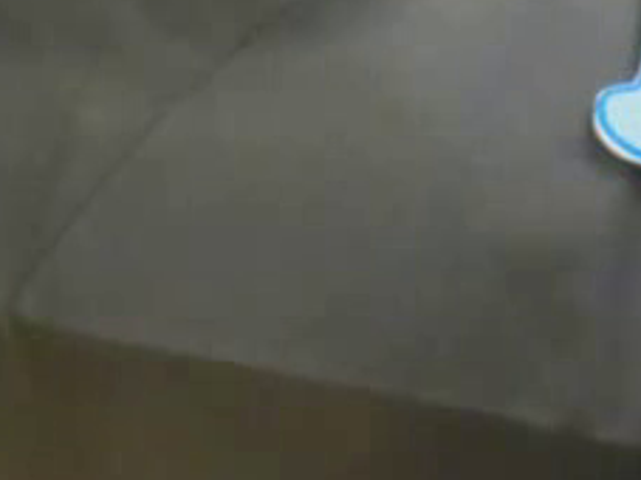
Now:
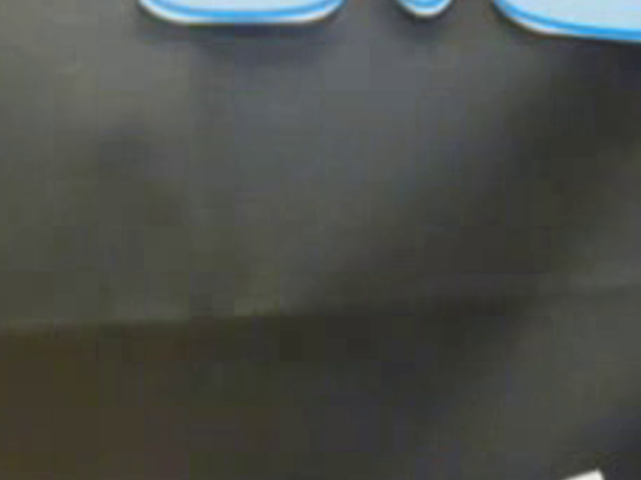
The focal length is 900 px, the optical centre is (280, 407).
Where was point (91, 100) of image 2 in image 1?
[534, 204]
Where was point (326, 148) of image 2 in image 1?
out of view
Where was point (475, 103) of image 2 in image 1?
out of view
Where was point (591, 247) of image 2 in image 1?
out of view
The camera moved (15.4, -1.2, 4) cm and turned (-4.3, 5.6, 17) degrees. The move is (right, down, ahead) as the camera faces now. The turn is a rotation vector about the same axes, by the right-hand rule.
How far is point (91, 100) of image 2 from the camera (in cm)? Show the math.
In image 1: (534, 204)
Lens distortion: too large to triangulate
Depth by eye ≈ 46.5 cm
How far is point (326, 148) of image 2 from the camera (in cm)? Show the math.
In image 1: out of view, so can't triangulate
Depth by eye ≈ 49.3 cm
